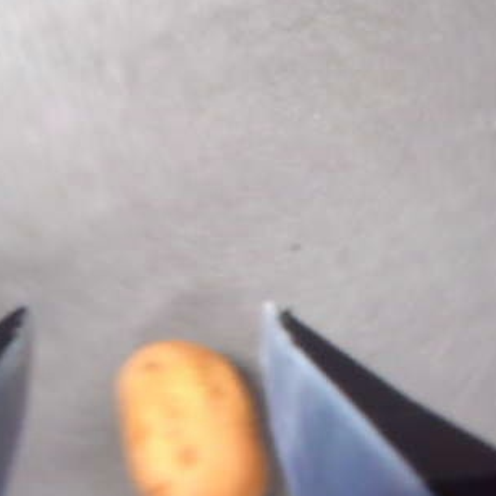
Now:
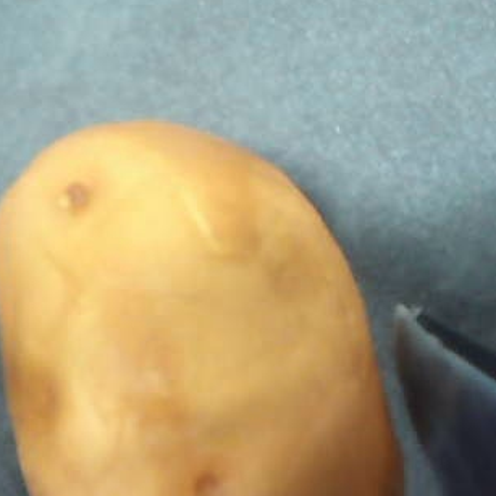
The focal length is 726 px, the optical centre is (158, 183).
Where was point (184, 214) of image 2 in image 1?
[185, 370]
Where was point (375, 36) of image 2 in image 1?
[276, 300]
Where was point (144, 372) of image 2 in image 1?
[171, 422]
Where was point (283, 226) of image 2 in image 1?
[219, 374]
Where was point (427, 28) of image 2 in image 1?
[298, 296]
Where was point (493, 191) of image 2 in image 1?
hidden
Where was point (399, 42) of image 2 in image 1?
[286, 303]
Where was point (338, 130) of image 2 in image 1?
[260, 341]
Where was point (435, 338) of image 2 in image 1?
on the gripper
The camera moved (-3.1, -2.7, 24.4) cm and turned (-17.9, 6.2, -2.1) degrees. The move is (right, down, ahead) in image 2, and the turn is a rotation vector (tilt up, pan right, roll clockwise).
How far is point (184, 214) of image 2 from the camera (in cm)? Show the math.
In image 1: (185, 370)
Lens distortion: small
Corrected for the turn = (185, 370) rotated by (17.9, -6.2, 2.1) degrees = (104, 139)
Parallax in x = 104 - 184 = -80 px
Pixels from centre = 104 - 158 = -54 px
Depth = (focal length * move right - pixels from centre * move ahead) / parallax = (726 * (-3.1) - (-54) * 24.4) / (-80) = (-2250.6 - (-1317.6)) / (-80) = -933 / (-80) = 11.7 cm
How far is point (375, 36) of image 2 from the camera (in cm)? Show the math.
In image 1: (276, 300)
Lens distortion: small
Corrected for the turn = (276, 300) rotated by (17.9, -6.2, 2.1) degrees = (196, 74)
Parallax in x = 196 - 375 = -179 px
Pixels from centre = 196 - 158 = 38 px
Depth = (focal length * move right - pixels from centre * move ahead) / parallax = (726 * (-3.1) - 38 * 24.4) / (-179) = (-2250.6 - 927.2) / (-179) = -3177.8 / (-179) = 17.8 cm
